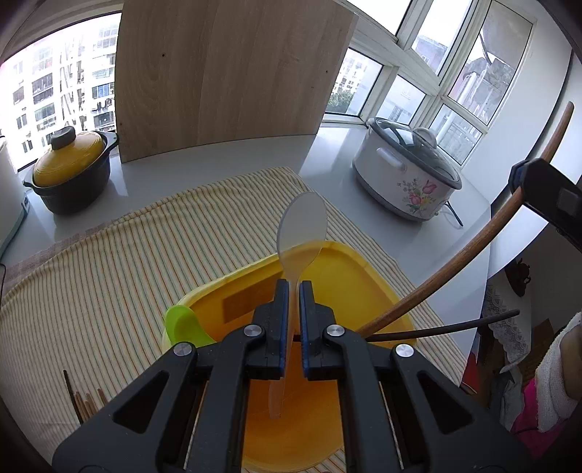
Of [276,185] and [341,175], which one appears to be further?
[341,175]

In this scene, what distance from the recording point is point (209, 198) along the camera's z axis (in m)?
0.337

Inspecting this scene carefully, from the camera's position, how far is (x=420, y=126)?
1.417 meters

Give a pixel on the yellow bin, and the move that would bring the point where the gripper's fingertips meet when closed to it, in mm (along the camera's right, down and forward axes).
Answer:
(349, 262), offset (43, -11, 30)

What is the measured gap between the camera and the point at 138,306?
0.659 ft

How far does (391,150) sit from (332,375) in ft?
1.408

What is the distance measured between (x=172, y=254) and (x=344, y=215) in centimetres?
30.7

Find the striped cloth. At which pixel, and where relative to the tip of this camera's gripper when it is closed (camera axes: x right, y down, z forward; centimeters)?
(109, 277), offset (-22.4, 2.3, 7.4)

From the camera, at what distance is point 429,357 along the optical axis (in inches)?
10.31

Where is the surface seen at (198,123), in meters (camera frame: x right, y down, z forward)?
(-0.194, -0.222, 0.400)

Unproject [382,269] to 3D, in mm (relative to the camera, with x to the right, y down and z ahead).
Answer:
(156, 66, 357)

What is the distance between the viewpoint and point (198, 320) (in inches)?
4.03

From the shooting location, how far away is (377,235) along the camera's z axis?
41.7 cm

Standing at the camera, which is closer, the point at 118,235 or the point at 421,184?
the point at 118,235

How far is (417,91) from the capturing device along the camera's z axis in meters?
1.096

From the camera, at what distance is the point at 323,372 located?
64 mm

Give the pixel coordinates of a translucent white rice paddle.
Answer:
[301,233]

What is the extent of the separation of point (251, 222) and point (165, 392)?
0.298 metres

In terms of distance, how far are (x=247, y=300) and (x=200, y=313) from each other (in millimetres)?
34

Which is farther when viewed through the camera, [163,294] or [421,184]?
[421,184]
